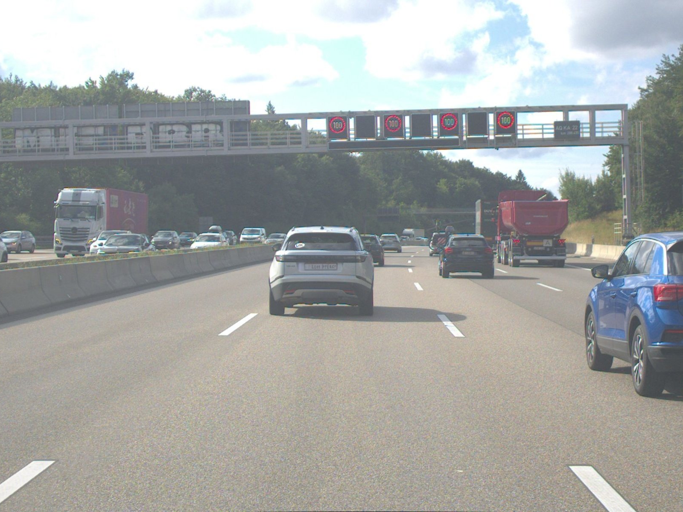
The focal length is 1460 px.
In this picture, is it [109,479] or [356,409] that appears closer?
[109,479]

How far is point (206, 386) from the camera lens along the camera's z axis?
14.5 metres

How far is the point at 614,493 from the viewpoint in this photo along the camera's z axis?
8682mm

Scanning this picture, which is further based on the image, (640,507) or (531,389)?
(531,389)

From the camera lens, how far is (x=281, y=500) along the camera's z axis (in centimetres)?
843

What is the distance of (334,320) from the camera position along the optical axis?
25.4m

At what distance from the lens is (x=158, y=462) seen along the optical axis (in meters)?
9.77

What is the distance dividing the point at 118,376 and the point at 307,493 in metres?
7.07

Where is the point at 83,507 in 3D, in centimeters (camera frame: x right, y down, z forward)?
(-145, 140, 823)

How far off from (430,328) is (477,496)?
588 inches

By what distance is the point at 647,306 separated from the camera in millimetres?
13545

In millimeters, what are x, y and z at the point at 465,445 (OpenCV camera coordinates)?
(898, 1370, 10630)

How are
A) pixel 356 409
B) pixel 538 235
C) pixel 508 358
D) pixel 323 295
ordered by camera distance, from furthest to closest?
pixel 538 235 → pixel 323 295 → pixel 508 358 → pixel 356 409

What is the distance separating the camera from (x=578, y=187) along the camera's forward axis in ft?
212

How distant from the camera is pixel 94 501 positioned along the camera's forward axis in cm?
828

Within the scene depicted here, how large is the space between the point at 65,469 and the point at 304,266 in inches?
605

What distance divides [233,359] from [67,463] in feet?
25.7

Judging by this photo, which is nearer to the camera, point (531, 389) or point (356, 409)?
point (356, 409)

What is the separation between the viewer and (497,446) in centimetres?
1054

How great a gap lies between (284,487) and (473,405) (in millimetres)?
4420

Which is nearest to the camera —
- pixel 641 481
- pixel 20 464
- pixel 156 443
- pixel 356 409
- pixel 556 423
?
pixel 641 481

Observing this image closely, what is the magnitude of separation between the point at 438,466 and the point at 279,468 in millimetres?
1052

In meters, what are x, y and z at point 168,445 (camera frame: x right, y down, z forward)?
(-1.25, 1.36, 10.59)
